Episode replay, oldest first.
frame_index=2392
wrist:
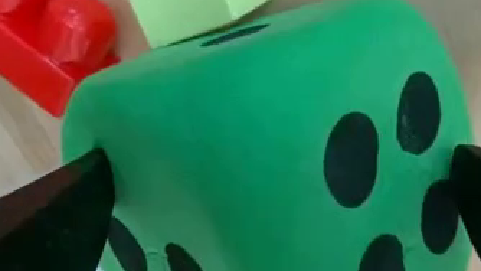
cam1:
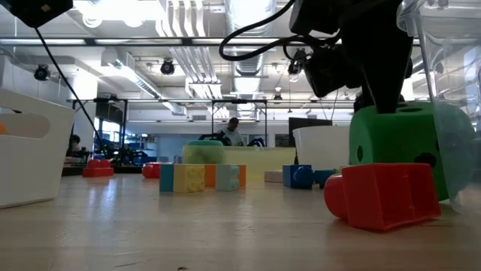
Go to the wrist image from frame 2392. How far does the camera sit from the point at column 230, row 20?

Roughly 0.120 m

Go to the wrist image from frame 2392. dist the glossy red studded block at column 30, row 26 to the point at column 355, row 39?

Roughly 0.123 m

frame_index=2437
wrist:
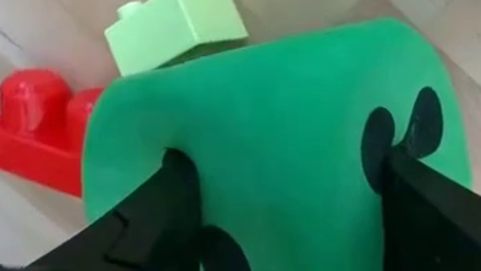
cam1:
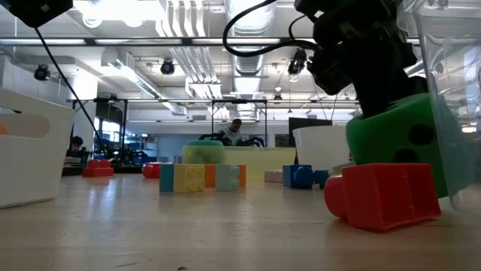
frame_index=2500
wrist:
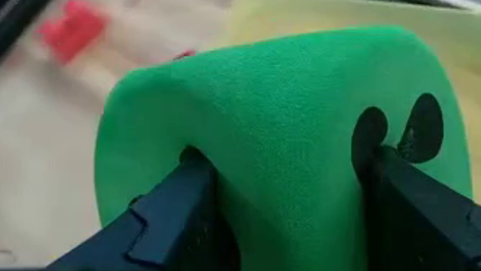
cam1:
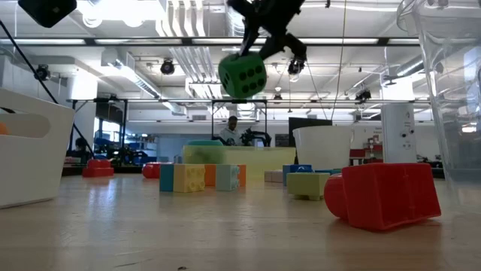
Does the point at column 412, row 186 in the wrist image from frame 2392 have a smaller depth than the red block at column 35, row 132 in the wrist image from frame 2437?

Yes

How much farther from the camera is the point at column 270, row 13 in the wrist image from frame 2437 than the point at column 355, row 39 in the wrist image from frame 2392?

0.047 m

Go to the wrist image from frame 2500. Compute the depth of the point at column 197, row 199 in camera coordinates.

Roughly 0.080 m

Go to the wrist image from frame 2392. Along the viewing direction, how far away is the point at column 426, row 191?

Roughly 0.102 m

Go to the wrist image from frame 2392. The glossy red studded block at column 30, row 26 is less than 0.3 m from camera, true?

Yes

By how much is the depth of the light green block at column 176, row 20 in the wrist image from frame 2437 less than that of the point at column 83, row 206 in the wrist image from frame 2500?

0.298 m

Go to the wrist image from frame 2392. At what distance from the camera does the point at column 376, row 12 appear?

Roughly 0.096 m

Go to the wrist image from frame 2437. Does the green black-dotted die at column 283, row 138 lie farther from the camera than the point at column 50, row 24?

No

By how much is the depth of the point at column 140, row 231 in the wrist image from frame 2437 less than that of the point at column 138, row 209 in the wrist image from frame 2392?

0.025 m

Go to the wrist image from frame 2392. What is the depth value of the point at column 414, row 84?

Roughly 0.099 m

